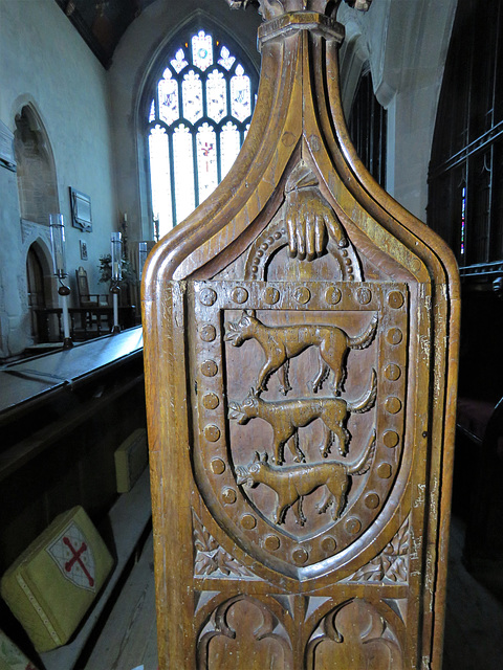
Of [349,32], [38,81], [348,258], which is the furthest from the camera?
[38,81]

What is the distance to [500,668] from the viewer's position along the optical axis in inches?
42.9

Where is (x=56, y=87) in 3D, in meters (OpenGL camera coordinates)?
(-2.81, 3.56, -5.78)

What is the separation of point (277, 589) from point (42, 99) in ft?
21.8

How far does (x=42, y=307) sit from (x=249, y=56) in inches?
231

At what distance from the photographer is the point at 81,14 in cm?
627

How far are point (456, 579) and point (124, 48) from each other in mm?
9185

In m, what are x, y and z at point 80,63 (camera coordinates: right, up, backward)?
(-2.76, 4.38, -6.47)

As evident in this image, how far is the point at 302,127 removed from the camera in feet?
1.79

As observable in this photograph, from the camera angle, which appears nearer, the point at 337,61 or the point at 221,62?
the point at 337,61

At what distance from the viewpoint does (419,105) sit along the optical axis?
2791 mm

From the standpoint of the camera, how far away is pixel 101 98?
7223mm

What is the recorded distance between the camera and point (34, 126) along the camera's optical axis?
17.8ft

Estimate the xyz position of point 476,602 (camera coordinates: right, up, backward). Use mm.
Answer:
(741, -883, -1326)

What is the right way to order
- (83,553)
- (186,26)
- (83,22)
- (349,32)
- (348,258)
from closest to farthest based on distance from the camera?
(348,258) → (83,553) → (349,32) → (83,22) → (186,26)

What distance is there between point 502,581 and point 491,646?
0.31 metres

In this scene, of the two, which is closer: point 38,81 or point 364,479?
point 364,479

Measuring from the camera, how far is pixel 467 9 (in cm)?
248

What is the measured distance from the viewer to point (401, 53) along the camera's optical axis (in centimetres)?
268

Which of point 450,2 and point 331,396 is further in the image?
point 450,2

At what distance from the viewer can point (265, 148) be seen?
1.80ft

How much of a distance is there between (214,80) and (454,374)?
29.0ft

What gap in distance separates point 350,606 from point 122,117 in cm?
875
